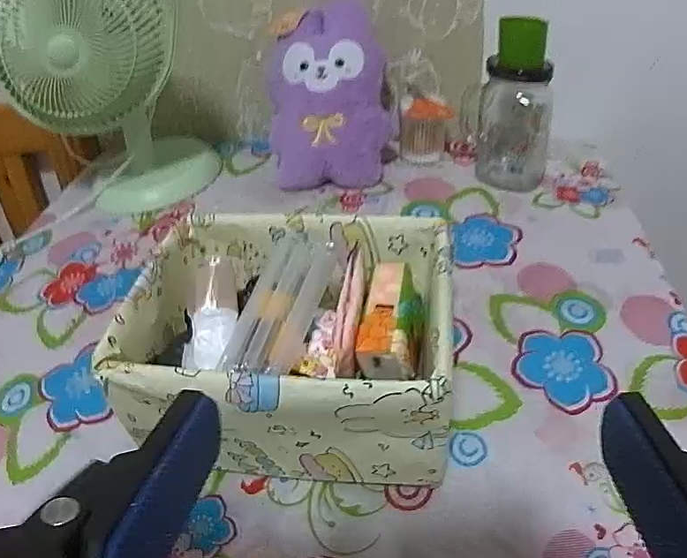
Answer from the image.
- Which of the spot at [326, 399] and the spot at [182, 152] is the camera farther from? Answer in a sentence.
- Comparing how far the spot at [326, 399] and the spot at [182, 152] are from the camera, the farther is the spot at [182, 152].
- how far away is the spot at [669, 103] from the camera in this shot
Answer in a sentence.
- From the viewpoint of this photo, the spot at [669, 103] is 60.9 centimeters away.
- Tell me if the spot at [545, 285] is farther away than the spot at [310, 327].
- Yep
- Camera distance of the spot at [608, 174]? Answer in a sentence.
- The depth of the spot at [608, 174] is 59.3 centimeters.
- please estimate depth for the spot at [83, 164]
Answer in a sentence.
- The distance between the lens and the spot at [83, 164] is 72.9 centimeters.
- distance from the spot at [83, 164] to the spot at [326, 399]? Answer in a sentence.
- distance from the spot at [83, 164] to the spot at [326, 399] is roughly 64.4 centimeters
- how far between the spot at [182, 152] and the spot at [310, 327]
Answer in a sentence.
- The segment joining the spot at [182, 152] and the spot at [310, 327] has a length of 43.6 centimeters.
